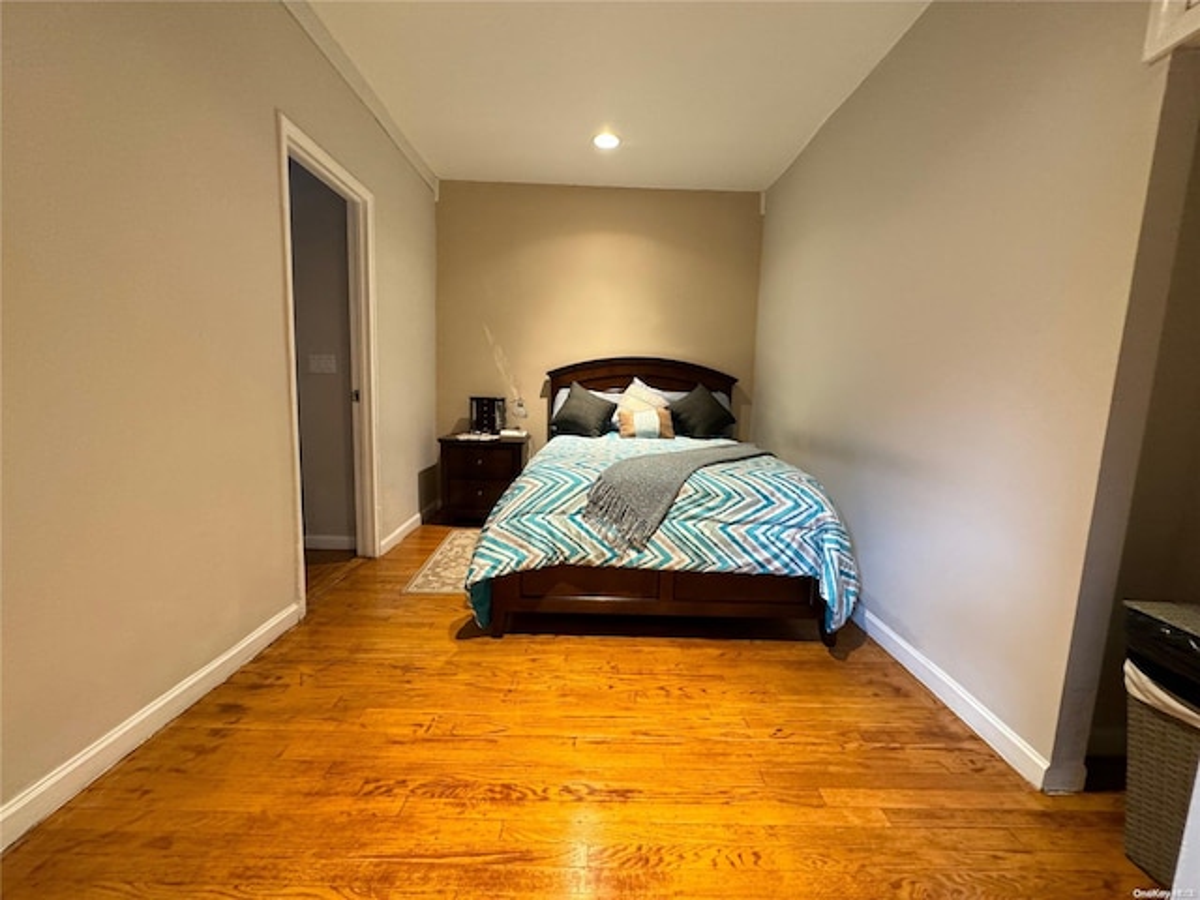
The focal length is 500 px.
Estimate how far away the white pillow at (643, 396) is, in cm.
389.8
